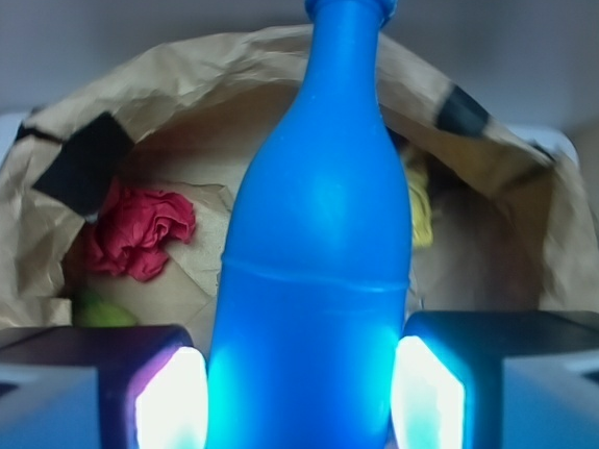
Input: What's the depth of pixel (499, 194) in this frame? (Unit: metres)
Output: 0.170
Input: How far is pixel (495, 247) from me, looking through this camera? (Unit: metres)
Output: 0.223
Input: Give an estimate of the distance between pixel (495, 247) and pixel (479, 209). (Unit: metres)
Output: 0.026
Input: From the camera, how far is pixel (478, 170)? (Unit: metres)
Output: 0.164
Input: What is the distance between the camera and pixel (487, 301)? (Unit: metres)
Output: 0.227
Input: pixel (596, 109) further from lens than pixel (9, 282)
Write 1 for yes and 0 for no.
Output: 1
